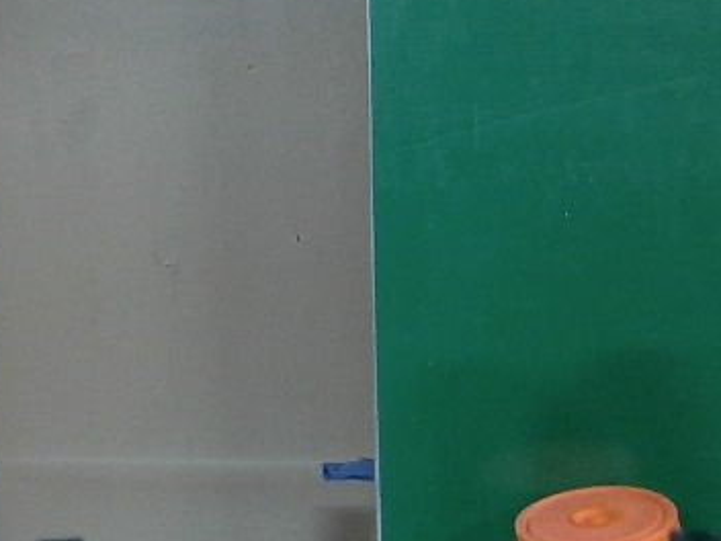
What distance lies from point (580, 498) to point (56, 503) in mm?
209

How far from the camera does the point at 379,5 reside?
10.89 inches

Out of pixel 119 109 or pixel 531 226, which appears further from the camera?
pixel 119 109

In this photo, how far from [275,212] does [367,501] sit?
0.387 feet

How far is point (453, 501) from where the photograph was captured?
0.979 feet

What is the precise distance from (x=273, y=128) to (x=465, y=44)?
101mm

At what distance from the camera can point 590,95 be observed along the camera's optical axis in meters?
0.281

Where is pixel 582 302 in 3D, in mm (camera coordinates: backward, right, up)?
(-290, 67, -9)

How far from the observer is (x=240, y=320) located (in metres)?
0.367

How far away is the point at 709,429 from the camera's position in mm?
295

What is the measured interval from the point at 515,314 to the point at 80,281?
0.174m

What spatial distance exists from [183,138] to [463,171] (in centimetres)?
12.5

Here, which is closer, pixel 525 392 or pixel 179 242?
pixel 525 392

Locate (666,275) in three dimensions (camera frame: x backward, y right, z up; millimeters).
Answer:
(-289, 91, -1)

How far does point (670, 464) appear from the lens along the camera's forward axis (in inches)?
11.69

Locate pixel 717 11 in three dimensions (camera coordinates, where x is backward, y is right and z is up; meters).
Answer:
(-0.277, 0.104, 0.076)

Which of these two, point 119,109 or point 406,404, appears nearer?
point 406,404

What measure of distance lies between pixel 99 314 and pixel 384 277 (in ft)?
0.447

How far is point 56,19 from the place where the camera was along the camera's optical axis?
352mm

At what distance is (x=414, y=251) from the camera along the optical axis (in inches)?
11.31

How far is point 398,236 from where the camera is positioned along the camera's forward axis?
0.940ft
